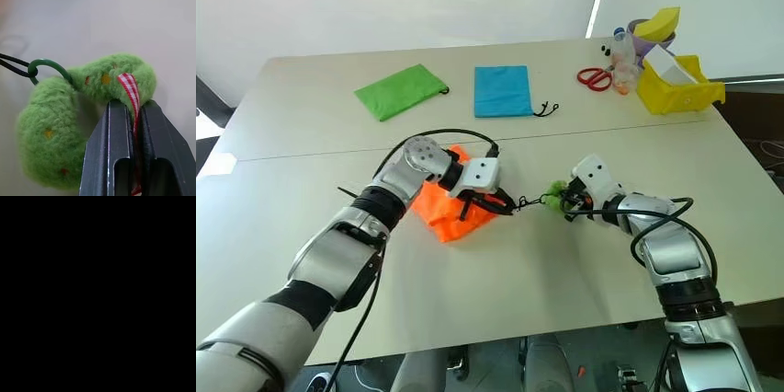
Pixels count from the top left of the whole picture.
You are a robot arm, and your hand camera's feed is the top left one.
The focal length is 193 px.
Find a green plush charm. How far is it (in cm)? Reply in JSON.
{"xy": [61, 136], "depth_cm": 7.7}
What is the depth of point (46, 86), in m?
0.090
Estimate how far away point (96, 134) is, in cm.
7.1
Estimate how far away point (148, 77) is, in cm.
9.1
